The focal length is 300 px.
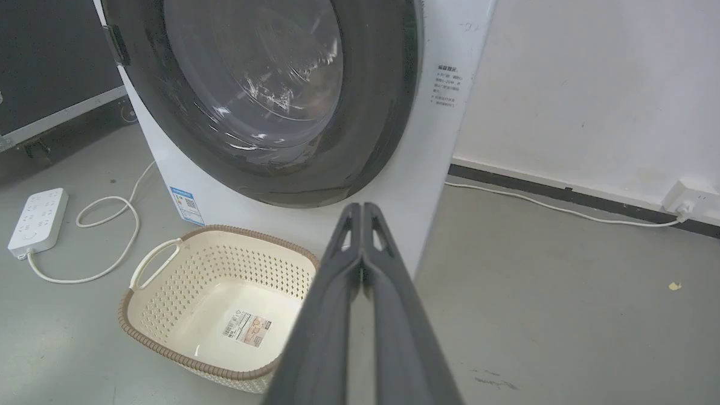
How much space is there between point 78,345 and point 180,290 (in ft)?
0.73

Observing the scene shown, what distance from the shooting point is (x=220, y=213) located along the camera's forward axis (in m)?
0.69

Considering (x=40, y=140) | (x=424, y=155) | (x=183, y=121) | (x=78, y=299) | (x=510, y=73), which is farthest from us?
(x=40, y=140)

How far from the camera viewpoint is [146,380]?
0.51 metres

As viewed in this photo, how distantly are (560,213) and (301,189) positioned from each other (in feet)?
2.77

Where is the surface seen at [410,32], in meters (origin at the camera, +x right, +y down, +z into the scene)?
(0.050, -0.168, 0.286)

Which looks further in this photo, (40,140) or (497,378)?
(40,140)

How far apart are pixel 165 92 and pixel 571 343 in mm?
913

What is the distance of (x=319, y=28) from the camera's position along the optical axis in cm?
38.6

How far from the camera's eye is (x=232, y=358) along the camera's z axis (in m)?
0.54

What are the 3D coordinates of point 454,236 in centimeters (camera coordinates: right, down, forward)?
(26.1, 9.3, 82.4)

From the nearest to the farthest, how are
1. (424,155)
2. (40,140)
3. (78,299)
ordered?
(424,155) < (78,299) < (40,140)

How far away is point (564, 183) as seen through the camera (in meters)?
0.91

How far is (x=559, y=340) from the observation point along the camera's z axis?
2.013ft

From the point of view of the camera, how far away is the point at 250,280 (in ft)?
2.15

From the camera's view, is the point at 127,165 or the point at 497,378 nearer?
the point at 497,378

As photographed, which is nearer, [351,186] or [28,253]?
[351,186]

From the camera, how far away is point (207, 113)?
0.51 metres

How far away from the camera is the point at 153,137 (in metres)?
0.60

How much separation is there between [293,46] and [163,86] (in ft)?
0.78

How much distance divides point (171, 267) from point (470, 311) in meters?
0.62

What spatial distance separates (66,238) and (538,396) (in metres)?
1.15

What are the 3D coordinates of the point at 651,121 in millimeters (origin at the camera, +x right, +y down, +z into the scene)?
(763, -213, 747)
